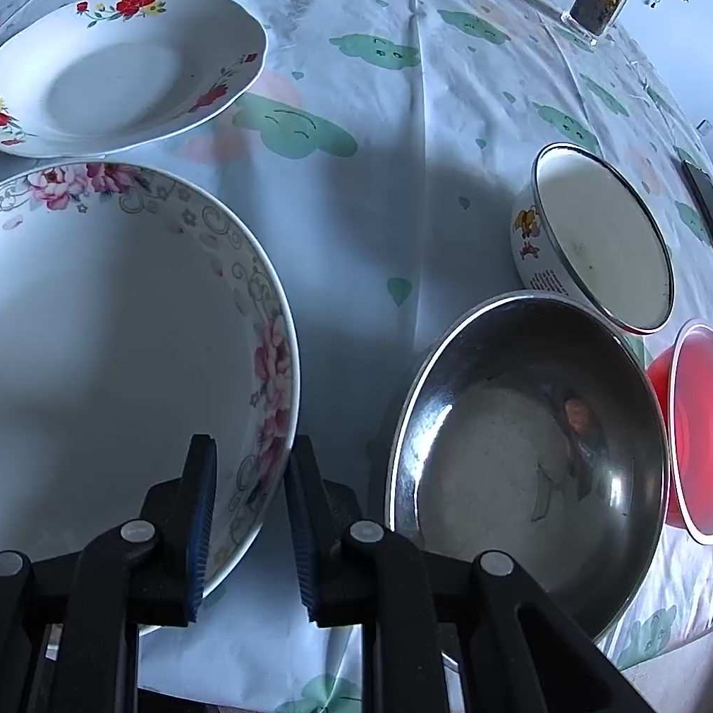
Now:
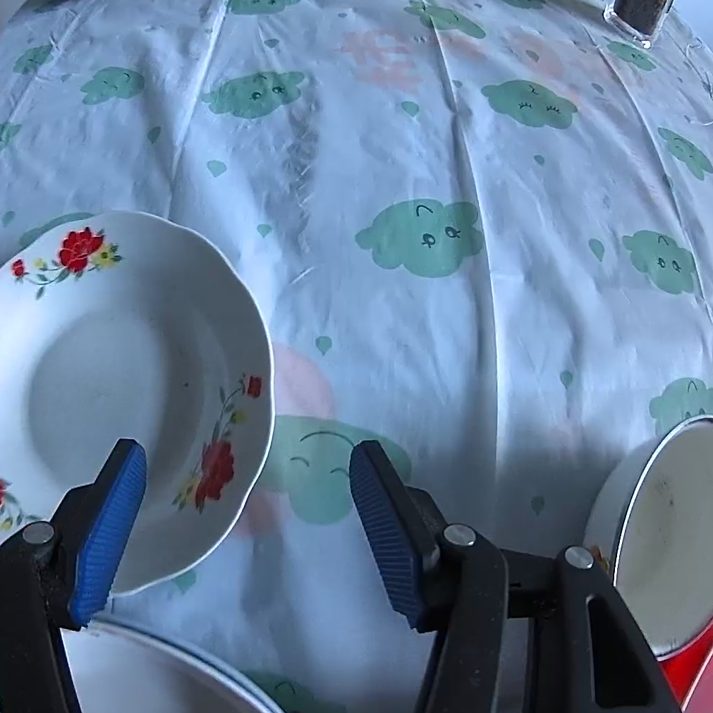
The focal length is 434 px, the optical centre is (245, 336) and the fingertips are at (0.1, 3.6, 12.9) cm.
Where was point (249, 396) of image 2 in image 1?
[246, 63]
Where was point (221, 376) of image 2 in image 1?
[223, 64]
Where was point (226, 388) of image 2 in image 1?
[226, 66]
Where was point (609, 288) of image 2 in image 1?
[517, 116]
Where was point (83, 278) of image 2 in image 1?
[130, 20]
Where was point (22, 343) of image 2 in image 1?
[57, 55]
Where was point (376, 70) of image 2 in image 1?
out of view
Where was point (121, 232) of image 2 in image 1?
out of view
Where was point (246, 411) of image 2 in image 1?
[242, 70]
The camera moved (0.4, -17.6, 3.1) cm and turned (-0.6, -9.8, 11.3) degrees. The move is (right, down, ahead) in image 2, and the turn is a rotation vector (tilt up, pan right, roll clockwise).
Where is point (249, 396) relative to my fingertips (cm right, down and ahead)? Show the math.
In image 1: (246, 63)
Lens distortion: too large to triangulate
Depth ~ 16.9 cm
Right of the camera = (x - centre x) * depth / focal length = (249 - 245) * 16.9 / 434 = 0.2 cm
Down from the camera = (y - centre y) * depth / focal length = (396 - 336) * 16.9 / 434 = 2.3 cm
Offset = (right, down, depth) - fingertips = (0.2, 2.3, 16.9) - (0.1, 3.6, 12.9) = (0.1, -1.3, 4.0) cm
Is that point where the fingertips would close? no
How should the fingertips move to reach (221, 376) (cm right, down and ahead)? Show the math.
In image 1: (223, 64)
Lens distortion: too large to triangulate
Depth ~ 18.5 cm
Right of the camera = (x - centre x) * depth / focal length = (221 - 245) * 18.5 / 434 = -1.0 cm
Down from the camera = (y - centre y) * depth / focal length = (376 - 336) * 18.5 / 434 = 1.7 cm
Offset = (right, down, depth) - fingertips = (-1.0, 1.7, 18.5) - (0.1, 3.6, 12.9) = (-1.1, -1.9, 5.6) cm
Is that point where the fingertips would close? no
